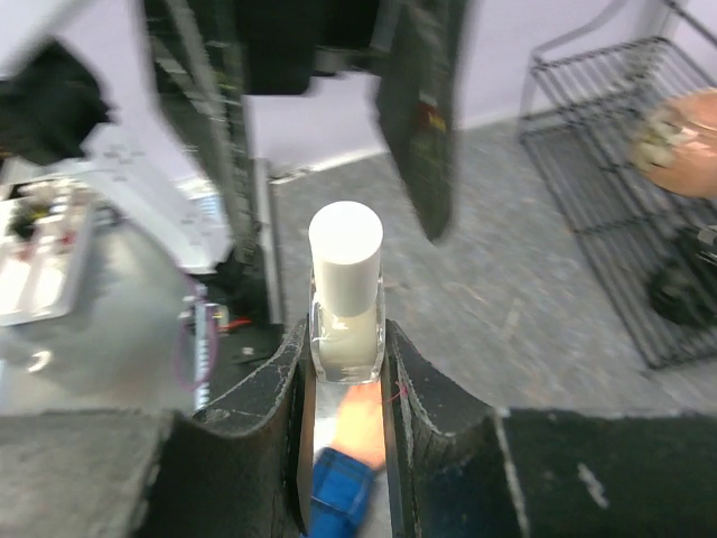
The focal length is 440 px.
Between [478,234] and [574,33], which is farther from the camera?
[574,33]

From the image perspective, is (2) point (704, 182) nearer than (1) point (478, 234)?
Yes

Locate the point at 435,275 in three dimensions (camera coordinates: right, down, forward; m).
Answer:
(0.117, 0.008, 0.651)

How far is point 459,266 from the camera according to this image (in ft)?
2.138

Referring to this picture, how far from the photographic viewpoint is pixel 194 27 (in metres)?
0.109

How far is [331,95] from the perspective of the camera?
0.763 m

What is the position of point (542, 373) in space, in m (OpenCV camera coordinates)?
(0.235, 0.131, 0.549)

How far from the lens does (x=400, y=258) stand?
0.678 m

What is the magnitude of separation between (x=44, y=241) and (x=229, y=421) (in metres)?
0.864

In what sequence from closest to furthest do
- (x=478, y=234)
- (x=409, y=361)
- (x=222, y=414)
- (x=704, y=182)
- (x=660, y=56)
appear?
(x=222, y=414), (x=409, y=361), (x=704, y=182), (x=478, y=234), (x=660, y=56)

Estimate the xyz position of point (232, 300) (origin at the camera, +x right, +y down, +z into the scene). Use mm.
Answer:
(-171, 43, 604)

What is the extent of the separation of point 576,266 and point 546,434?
64.7 cm

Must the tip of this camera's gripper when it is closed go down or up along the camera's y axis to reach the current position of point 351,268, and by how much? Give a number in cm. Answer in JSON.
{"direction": "up", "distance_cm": 2.1}

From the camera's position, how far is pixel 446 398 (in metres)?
0.090

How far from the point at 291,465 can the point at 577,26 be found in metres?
0.878

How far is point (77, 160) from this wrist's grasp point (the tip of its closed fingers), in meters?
0.364

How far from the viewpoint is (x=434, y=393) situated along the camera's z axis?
0.093 m

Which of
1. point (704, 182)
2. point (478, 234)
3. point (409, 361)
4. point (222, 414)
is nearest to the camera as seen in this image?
point (222, 414)

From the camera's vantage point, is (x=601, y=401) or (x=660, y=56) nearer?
(x=601, y=401)

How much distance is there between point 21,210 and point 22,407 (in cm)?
35.5

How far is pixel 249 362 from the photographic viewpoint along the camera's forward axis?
62.5cm

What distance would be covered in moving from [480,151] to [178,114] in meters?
0.696

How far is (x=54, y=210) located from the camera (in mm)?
778

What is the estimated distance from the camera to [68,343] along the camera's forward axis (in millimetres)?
705

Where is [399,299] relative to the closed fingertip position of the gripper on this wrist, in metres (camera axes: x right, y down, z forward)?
(0.064, 0.023, 0.493)

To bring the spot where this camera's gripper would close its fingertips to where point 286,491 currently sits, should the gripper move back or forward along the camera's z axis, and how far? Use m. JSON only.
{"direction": "back", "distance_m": 0.065}

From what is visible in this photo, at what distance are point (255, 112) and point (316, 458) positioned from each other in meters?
0.572
